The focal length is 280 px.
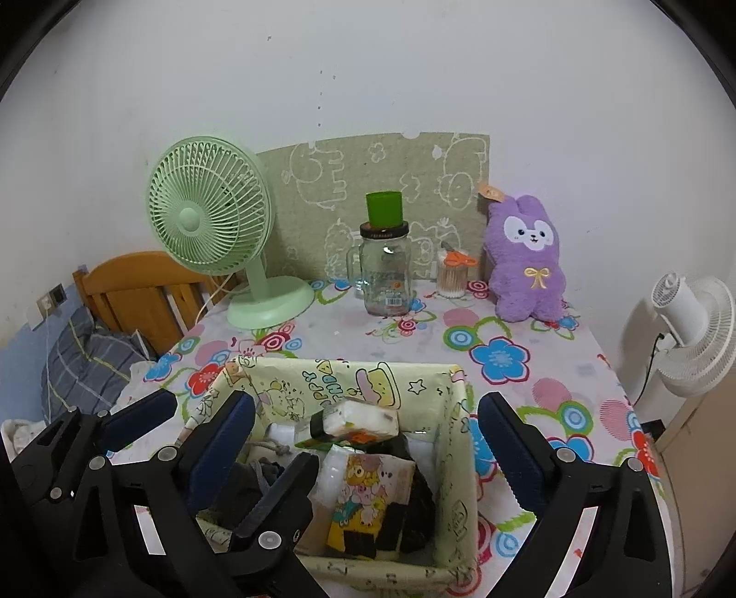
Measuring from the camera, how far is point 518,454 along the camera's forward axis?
73 millimetres

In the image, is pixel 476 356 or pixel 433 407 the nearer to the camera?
pixel 433 407

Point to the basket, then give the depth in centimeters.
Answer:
[453, 482], 13.7 centimeters

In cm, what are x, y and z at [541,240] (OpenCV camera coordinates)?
(27.6, -11.7, 37.1)

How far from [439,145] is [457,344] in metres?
0.336

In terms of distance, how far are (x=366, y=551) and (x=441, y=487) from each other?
69 mm

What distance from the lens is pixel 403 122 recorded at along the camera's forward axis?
15.84 inches

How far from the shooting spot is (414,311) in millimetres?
452

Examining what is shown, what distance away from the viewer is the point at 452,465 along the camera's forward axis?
5.87 inches

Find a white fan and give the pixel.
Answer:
[690,332]

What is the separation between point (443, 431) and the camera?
19.2 cm

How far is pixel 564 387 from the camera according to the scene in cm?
27.4

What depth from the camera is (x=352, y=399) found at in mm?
225

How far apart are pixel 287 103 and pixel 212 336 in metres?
0.449

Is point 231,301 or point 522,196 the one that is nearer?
point 522,196

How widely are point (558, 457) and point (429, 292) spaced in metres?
0.450

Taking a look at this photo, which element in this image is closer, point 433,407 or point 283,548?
point 283,548

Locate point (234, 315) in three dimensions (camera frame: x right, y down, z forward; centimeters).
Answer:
(-23.6, 0.1, 47.2)

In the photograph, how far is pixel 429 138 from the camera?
1.346ft
